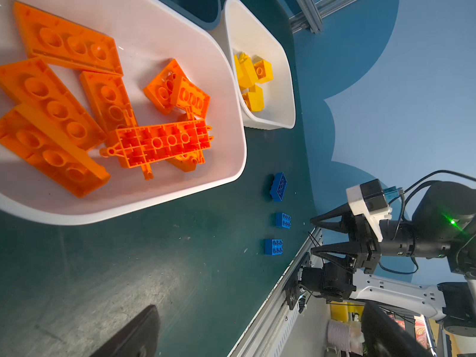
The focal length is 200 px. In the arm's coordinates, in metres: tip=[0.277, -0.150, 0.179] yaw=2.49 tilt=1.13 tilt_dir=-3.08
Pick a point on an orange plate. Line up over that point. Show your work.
Orange plate: pixel (71, 46)
Going straight down, the gripper lands at: (96, 275)
Offset right in the picture ≈ -0.042 m
Offset up in the picture ≈ 0.180 m
Picture right, in the arm's axes = (cos(yaw), sin(yaw)) = (cos(2.49), sin(2.49)) = (-0.795, 0.606)
Picture up, in the arm's axes = (-sin(yaw), cos(yaw)) = (-0.606, -0.795)
Move = offset right × picture right + offset up × picture up = -0.042 × (-0.795, 0.606) + 0.180 × (-0.606, -0.795) = (-0.076, -0.169) m
Goal = tip + move = (0.277, -0.150) + (-0.076, -0.169) = (0.201, -0.319) m
Length of the move = √((-0.076)² + (-0.169)²) = 0.185 m
Lined up before moving (within 0.02 m)? 0.185 ≥ 0.02, so no
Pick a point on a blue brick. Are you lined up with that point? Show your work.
Blue brick: pixel (279, 184)
Going straight down, the gripper lands at: (96, 275)
Offset right in the picture ≈ 0.341 m
Offset up in the picture ≈ 0.141 m
Picture right, in the arm's axes = (cos(yaw), sin(yaw)) = (cos(2.49), sin(2.49)) = (-0.795, 0.606)
Picture up, in the arm's axes = (-sin(yaw), cos(yaw)) = (-0.606, -0.795)
Move = offset right × picture right + offset up × picture up = 0.341 × (-0.795, 0.606) + 0.141 × (-0.606, -0.795) = (-0.357, 0.095) m
Goal = tip + move = (0.277, -0.150) + (-0.357, 0.095) = (-0.080, -0.055) m
Length of the move = √((-0.357)² + 0.095²) = 0.369 m
Lined up (within 0.02 m)? 0.369 ≥ 0.02, so no
